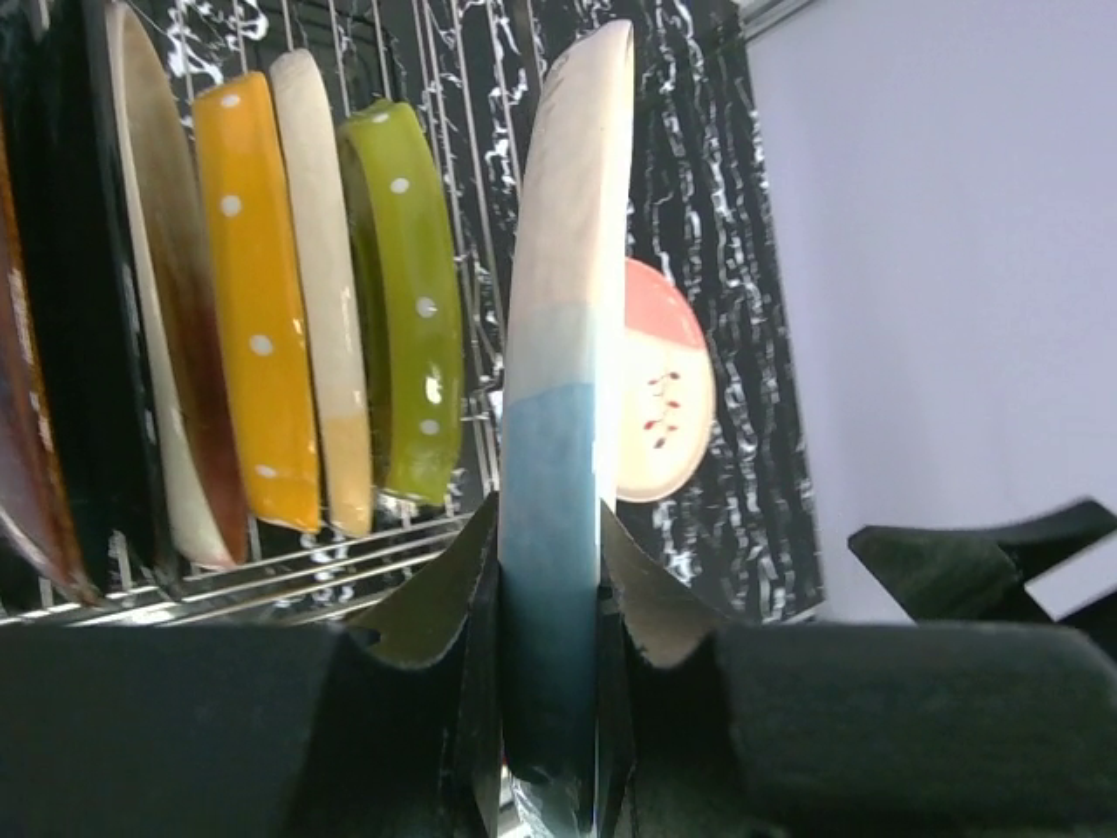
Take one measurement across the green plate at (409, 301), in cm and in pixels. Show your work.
True size ≈ 17.4 cm
Edges: (385, 100), (430, 504)
Size in pixels = √((430 − 385)² + (504 − 100)²) = 406 px
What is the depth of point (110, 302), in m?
0.17
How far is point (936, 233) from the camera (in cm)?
68.1
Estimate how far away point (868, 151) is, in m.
0.72
